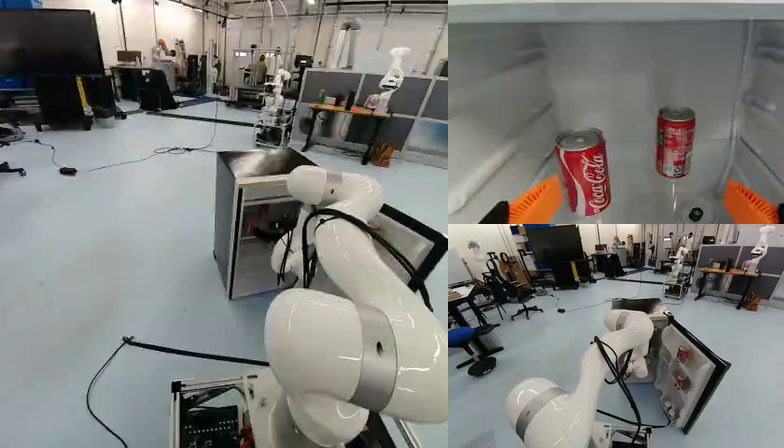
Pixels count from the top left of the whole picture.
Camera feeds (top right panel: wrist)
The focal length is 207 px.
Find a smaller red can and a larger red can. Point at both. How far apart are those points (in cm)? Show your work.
Smaller red can: pixel (676, 142), depth ≈ 30.1 cm
Larger red can: pixel (584, 174), depth ≈ 23.9 cm
Difference across the image ≈ 12.1 cm
Depth difference = 30.1 - 23.9 = 6.2 cm
Distance = √(difference across the image² + depth difference²) = √(12.1² + 6.2²) = 13.6 cm
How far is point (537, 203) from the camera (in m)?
0.14
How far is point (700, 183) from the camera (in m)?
0.50
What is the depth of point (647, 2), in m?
0.10
